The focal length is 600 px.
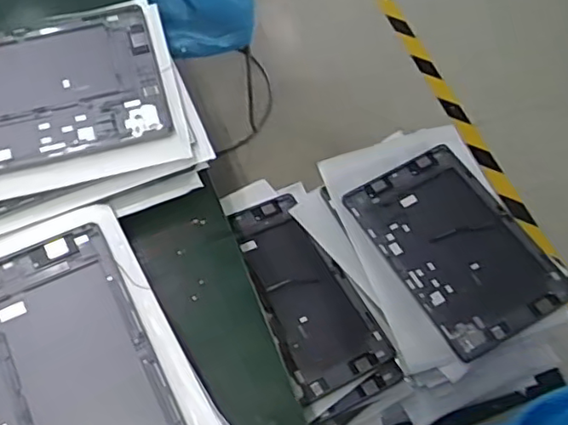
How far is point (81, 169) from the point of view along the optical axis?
0.542 metres

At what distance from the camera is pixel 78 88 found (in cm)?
57.8

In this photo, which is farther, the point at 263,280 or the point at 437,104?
the point at 437,104

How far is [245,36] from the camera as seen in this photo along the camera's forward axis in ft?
3.799

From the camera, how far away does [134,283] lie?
0.507 meters

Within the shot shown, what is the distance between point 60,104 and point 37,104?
0.90 inches

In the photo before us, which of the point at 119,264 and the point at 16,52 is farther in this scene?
the point at 16,52

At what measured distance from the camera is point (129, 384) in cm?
46.9

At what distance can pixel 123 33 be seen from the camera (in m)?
0.601

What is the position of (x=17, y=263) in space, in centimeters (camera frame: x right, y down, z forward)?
(-23.0, 4.4, 50.6)

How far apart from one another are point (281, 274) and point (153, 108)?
274 mm

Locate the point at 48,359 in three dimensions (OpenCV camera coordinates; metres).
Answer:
(-0.189, 0.118, 0.473)

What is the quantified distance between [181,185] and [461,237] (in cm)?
37.4

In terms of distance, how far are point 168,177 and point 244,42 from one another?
0.659 m

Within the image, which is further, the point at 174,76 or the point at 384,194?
the point at 384,194

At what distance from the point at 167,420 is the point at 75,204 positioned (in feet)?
0.690

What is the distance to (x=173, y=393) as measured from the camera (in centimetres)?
47.0

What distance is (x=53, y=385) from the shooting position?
46.4 centimetres

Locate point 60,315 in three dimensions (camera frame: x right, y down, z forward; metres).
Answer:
(-0.185, 0.086, 0.488)

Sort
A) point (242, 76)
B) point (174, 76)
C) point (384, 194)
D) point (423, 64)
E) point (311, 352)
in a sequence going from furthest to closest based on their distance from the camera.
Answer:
point (423, 64) → point (242, 76) → point (384, 194) → point (311, 352) → point (174, 76)

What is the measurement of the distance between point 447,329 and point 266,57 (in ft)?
3.388

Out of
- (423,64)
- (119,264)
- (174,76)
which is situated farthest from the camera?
(423,64)

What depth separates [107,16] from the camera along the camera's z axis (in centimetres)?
61.3
